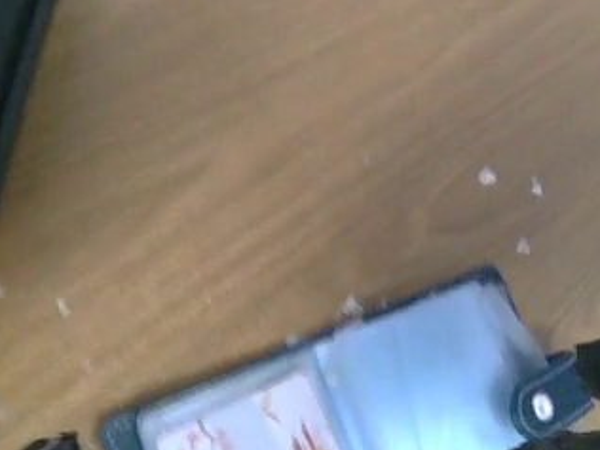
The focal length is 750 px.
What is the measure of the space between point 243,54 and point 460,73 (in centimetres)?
9.2

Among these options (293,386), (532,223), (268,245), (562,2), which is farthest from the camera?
(562,2)

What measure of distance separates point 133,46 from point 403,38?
0.361ft

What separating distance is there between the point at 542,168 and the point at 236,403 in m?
0.16

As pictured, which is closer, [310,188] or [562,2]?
[310,188]

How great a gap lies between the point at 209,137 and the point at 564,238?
0.15m

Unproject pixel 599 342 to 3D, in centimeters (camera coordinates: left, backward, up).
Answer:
(-8.5, -21.2, -3.4)

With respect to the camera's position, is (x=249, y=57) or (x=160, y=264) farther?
(x=249, y=57)

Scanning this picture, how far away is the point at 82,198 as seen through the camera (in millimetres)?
261

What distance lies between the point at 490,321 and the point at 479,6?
13.9cm

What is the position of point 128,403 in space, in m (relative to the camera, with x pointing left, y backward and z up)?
(0.057, -0.249, -0.060)

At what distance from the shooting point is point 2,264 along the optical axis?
0.819 feet

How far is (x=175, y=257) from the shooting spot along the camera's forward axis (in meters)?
0.27

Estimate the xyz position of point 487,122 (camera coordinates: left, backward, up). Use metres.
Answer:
(-0.078, -0.310, 0.043)

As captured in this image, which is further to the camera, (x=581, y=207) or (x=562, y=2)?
(x=562, y=2)

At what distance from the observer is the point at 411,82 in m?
0.30

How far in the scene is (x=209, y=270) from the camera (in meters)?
0.27

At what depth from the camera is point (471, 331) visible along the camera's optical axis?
0.27m

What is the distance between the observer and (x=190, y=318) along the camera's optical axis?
0.26 m

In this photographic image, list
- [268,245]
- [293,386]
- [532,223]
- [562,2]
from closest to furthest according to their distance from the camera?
[293,386] → [268,245] → [532,223] → [562,2]

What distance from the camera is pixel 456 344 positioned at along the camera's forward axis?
26.8 centimetres

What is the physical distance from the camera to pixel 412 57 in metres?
0.31

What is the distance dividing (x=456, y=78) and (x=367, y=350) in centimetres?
12.3
